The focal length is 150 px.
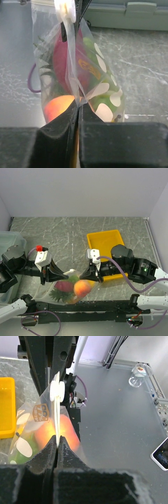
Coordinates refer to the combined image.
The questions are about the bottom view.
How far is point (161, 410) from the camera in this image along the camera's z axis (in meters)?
0.771

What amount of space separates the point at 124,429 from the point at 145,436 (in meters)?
0.092

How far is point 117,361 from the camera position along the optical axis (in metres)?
0.895

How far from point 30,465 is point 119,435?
575 millimetres

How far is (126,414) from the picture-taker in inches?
27.47

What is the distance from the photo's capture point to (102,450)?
22.28 inches

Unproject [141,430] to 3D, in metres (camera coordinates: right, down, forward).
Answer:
(0.240, 0.045, 0.669)

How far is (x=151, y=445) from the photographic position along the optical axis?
0.641 metres

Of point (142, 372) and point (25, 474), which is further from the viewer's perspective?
point (142, 372)

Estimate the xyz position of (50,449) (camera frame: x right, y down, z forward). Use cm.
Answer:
(-2.3, 2.0, 10.3)

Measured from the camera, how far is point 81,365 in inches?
31.63

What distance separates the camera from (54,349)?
156mm

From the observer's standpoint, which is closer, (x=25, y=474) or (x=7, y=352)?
(x=25, y=474)

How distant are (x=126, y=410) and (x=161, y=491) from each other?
1.124 feet

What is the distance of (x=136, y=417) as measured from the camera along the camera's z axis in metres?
0.704

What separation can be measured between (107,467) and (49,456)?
47.8 centimetres

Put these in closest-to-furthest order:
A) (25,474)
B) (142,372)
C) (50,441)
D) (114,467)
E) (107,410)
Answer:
(25,474) < (50,441) < (114,467) < (107,410) < (142,372)

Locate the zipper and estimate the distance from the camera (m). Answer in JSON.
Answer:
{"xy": [57, 416], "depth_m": 0.119}
